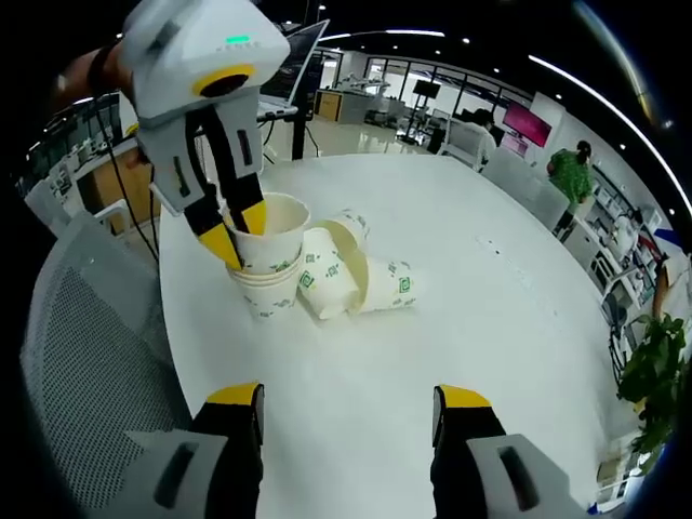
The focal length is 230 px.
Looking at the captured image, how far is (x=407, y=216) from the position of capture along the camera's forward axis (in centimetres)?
44.3

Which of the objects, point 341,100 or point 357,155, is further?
point 341,100

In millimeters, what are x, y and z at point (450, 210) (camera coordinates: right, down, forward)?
(260, -167, 515)

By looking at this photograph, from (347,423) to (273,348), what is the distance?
110 millimetres

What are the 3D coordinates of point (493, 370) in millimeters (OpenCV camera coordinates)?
(200, 129, 244)

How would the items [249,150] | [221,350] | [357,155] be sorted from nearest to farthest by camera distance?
[249,150] → [221,350] → [357,155]

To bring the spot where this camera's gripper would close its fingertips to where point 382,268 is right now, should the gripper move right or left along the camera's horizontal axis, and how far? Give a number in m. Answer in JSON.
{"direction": "right", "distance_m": 0.025}

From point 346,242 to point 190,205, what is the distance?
0.19 m

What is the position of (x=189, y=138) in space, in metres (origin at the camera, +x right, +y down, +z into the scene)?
(-0.106, -0.093, 0.104)

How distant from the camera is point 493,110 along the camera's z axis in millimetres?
3045

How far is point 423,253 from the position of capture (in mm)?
374

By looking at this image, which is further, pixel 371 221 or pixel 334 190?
pixel 334 190

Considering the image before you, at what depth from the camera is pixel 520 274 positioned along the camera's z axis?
40.5 centimetres

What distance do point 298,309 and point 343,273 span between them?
72mm

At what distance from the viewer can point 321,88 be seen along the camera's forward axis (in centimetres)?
422.9

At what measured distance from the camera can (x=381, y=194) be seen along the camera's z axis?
0.49m

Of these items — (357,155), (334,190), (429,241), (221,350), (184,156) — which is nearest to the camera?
(184,156)

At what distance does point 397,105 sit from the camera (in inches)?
154.21

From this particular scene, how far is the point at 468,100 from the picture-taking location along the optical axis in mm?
3296

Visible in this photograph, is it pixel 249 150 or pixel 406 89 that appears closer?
pixel 249 150

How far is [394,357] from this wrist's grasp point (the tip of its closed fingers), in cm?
12.8

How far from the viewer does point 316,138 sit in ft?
9.66

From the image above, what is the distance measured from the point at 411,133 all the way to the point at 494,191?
159.20 inches

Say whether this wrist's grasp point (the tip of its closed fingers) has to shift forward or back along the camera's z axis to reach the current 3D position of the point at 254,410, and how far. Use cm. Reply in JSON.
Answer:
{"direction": "back", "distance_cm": 4.8}

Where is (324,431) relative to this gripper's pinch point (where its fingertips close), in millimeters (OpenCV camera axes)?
(-33, 92, 50)

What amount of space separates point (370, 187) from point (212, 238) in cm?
42.8

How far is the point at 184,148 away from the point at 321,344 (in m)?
0.22
